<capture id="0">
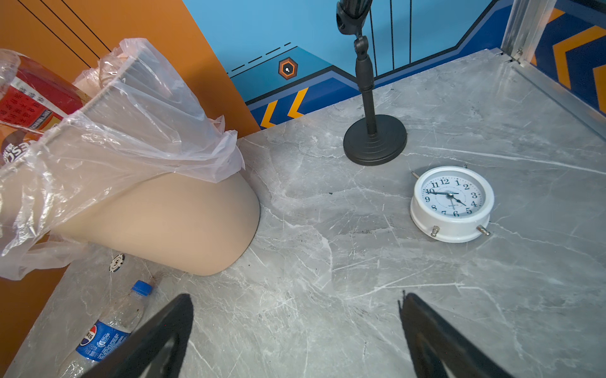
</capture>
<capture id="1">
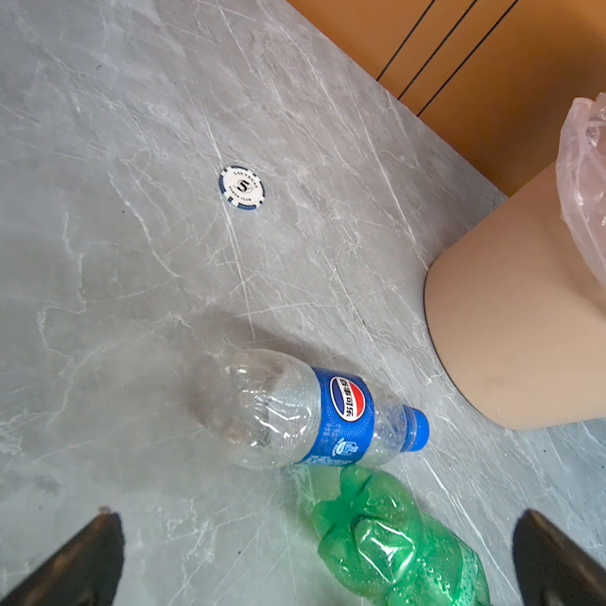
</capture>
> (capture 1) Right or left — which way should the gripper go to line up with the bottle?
right
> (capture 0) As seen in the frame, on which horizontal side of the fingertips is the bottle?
left
